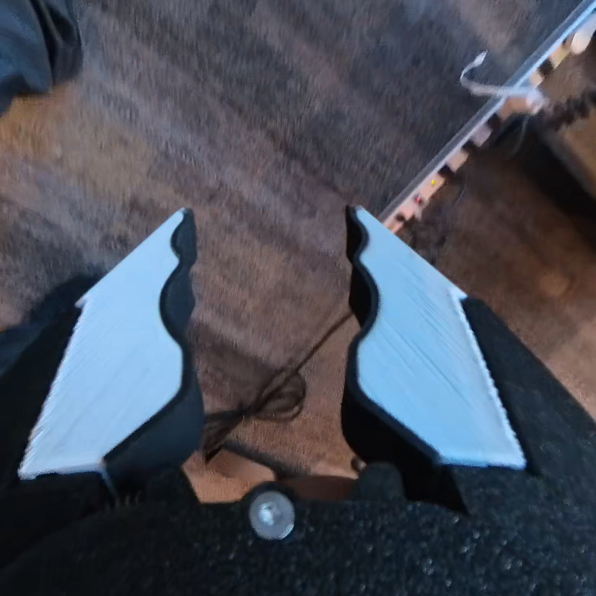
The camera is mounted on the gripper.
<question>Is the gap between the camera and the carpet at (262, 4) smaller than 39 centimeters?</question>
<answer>no</answer>
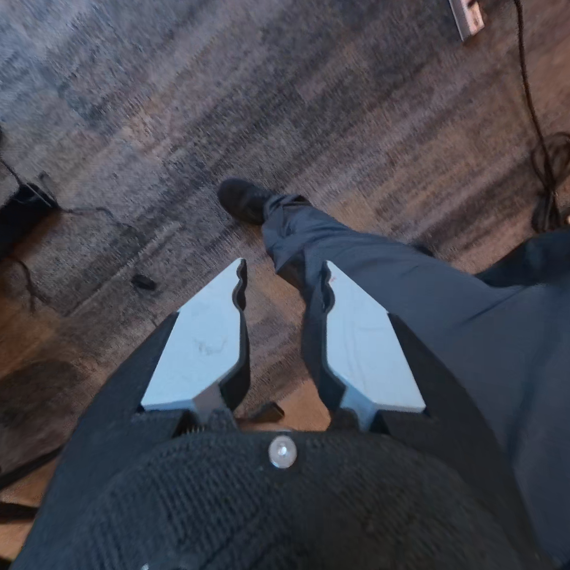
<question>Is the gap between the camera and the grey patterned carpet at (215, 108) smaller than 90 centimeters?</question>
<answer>yes</answer>
